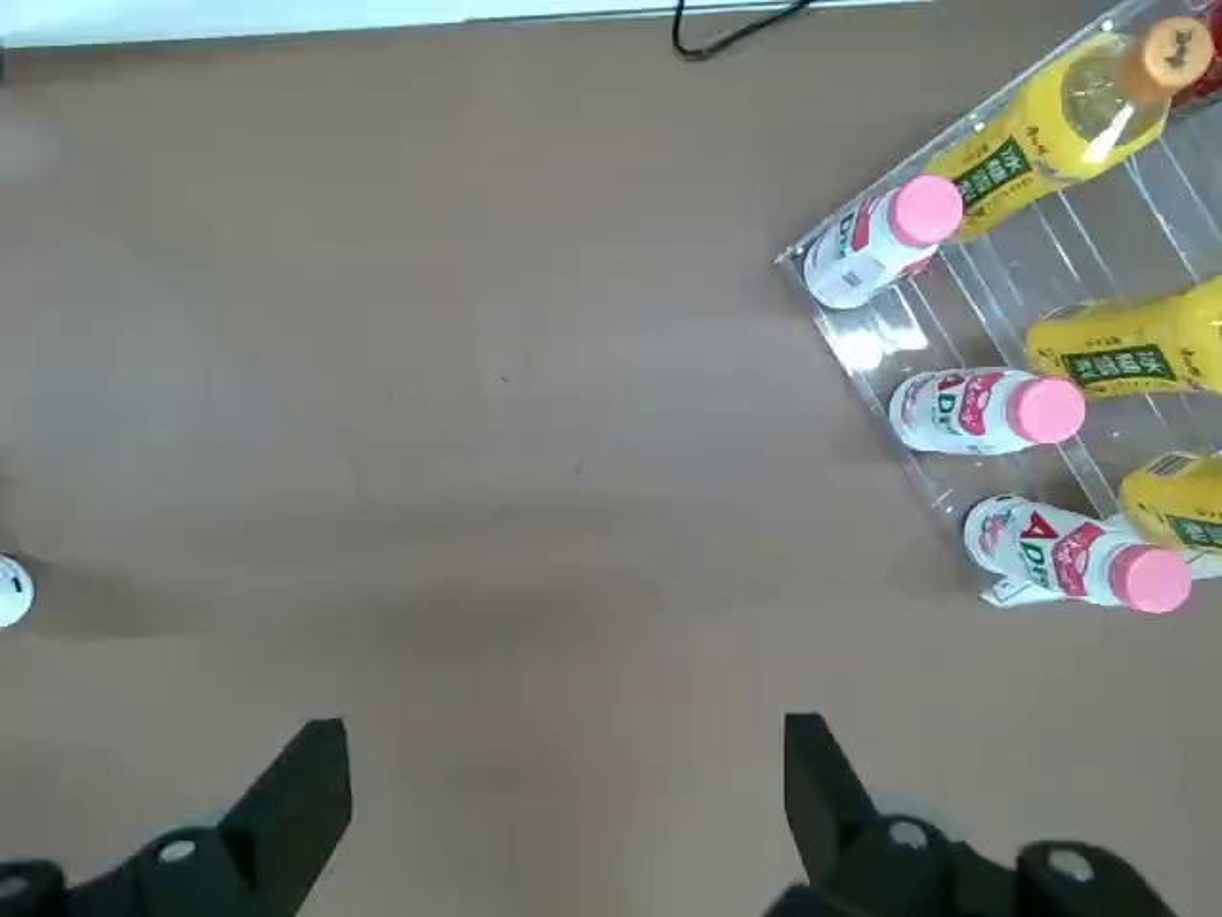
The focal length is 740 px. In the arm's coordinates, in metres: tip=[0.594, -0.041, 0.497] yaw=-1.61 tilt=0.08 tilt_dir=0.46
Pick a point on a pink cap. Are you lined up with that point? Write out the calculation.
Pink cap: at (927, 209)
Where the gripper would land: (628, 500)
Gap right in the picture: about 0.178 m
Gap up in the picture: about 0.185 m
Picture right, in the arm's axes = (cos(yaw), sin(yaw)) = (cos(-1.61), sin(-1.61)) = (-0.039, -0.999)
Picture up, in the arm's axes = (-sin(yaw), cos(yaw)) = (0.999, -0.039)
Move = gap right * picture right + gap up * picture up = 0.178 * (-0.039, -0.999) + 0.185 * (0.999, -0.039) = (0.178, -0.185) m
New position = tip + move = (0.594, -0.041) + (0.178, -0.185) = (0.772, -0.226) m
Distance to move = sqrt(0.178^2 + (-0.185)^2) = 0.257 m
Lined up (within 0.02 m)? 0.257 >= 0.02, so no
